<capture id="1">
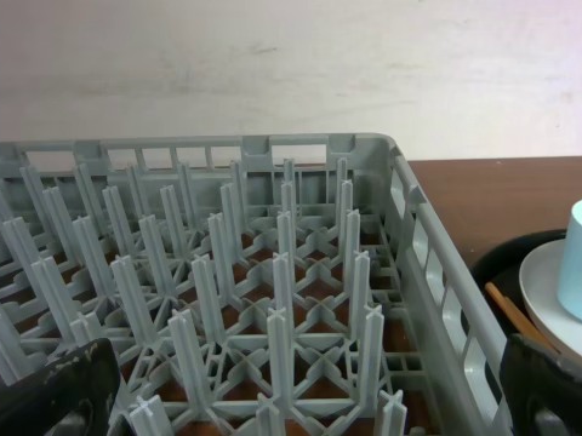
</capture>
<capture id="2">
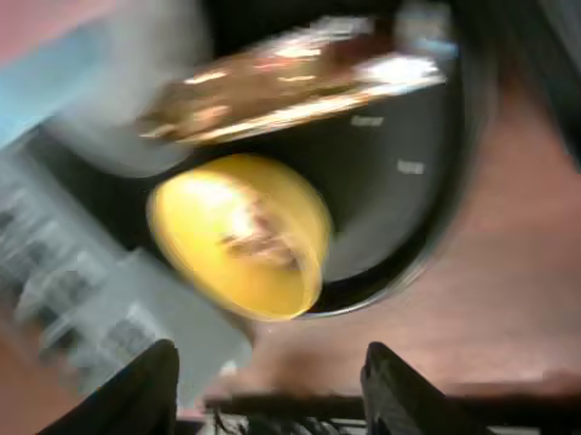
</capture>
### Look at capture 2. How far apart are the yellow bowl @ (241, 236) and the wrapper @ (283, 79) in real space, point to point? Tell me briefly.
Roughly 13.4 cm.

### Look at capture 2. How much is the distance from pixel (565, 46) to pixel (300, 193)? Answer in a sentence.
That's roughly 13.5 cm.

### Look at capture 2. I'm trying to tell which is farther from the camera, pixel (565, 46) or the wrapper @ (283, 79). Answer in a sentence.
The more distant is the wrapper @ (283, 79).

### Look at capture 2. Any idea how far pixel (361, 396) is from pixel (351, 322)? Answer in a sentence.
My estimate is 11.7 cm.

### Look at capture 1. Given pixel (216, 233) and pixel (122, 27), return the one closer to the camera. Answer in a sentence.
Pixel (216, 233) is closer to the camera.

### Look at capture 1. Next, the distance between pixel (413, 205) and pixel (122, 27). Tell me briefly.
roughly 46.8 cm

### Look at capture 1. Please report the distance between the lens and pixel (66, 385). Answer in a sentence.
It's about 7.8 cm away.

